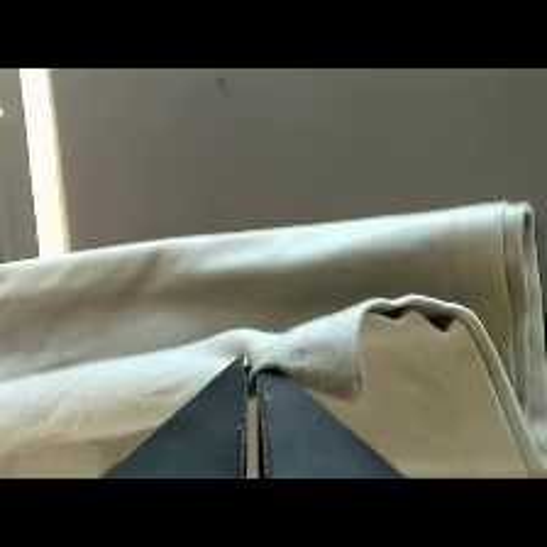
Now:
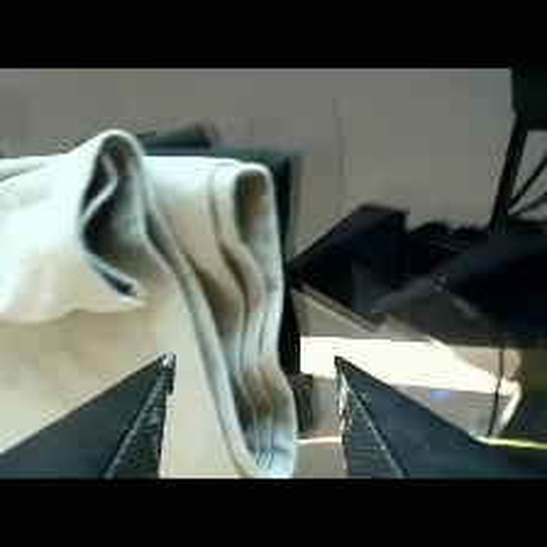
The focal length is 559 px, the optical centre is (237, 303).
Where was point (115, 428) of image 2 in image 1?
on the gripper
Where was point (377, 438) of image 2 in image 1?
on the gripper
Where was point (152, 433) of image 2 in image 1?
on the gripper
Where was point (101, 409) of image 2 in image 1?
on the gripper
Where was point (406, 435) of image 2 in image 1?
on the gripper
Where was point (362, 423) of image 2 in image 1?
on the gripper
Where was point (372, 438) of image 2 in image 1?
on the gripper
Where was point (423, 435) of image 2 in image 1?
on the gripper
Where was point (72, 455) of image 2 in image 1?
on the gripper
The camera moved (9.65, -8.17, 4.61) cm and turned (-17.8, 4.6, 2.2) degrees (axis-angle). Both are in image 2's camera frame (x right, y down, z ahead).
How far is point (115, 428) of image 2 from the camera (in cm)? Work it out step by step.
Match in image 1: it moves with the camera, so can't triangulate
Depth ~ 11.9 cm
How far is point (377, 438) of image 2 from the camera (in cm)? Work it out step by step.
Match in image 1: it moves with the camera, so can't triangulate
Depth ~ 12.5 cm
